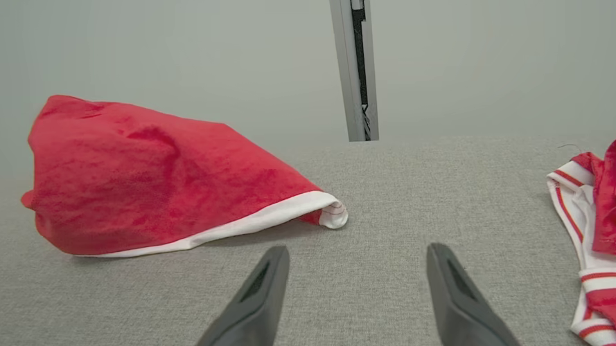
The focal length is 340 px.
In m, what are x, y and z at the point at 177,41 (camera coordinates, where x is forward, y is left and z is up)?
(0.723, 0.242, 0.245)

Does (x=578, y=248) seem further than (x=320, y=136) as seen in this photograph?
No

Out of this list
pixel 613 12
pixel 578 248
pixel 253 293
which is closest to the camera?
pixel 253 293

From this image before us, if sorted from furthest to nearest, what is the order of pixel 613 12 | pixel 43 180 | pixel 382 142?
pixel 613 12
pixel 382 142
pixel 43 180

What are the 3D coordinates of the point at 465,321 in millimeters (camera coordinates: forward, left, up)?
(71, -36, -34)

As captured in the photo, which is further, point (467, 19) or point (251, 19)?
point (251, 19)

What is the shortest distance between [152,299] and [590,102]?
0.751 meters

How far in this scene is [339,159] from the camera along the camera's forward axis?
15.18 inches

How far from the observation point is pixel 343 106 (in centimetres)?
70.9

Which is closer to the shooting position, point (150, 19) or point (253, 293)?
point (253, 293)

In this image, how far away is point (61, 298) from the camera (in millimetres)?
248

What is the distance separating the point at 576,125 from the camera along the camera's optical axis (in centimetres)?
60.8

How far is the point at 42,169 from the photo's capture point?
9.82 inches

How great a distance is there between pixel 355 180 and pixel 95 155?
0.660ft

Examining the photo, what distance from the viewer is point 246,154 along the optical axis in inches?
10.37

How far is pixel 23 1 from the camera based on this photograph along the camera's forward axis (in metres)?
0.744

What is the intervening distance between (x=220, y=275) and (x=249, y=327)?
0.560ft

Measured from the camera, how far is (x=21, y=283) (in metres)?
0.273

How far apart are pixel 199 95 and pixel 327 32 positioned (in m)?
0.291

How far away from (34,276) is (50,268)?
0.012 metres

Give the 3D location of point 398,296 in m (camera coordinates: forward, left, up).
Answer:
(0.191, -0.053, -0.073)

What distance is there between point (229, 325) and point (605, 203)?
0.239 metres

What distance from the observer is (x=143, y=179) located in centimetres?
26.2
